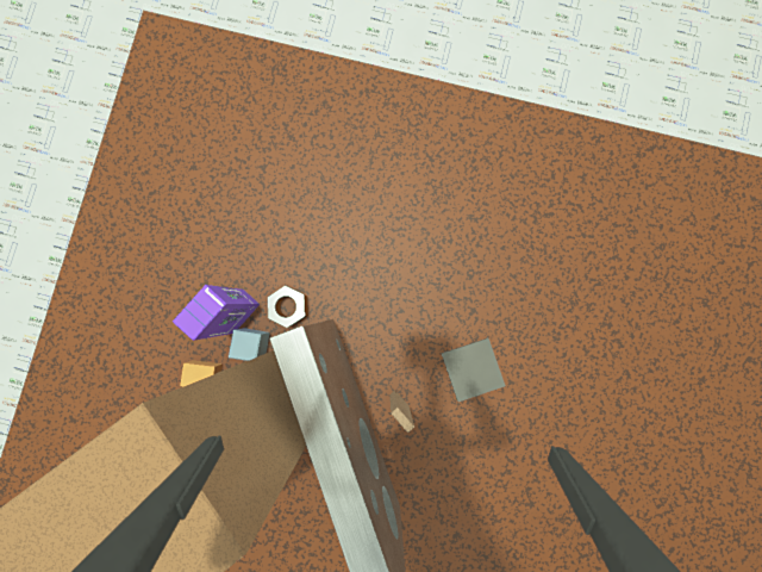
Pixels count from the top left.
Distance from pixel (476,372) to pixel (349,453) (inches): 7.2
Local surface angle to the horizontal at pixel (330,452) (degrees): 0
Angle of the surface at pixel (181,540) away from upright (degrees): 90
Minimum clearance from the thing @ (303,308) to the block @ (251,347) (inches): 0.7
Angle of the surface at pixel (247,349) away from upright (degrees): 90
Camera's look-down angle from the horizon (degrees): 86
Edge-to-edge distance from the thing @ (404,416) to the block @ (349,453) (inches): 1.2
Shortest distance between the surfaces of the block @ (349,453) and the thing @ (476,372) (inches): 3.9
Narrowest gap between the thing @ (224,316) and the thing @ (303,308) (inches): 0.7
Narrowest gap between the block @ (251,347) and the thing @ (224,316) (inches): 0.2
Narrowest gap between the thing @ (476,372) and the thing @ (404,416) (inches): 2.1
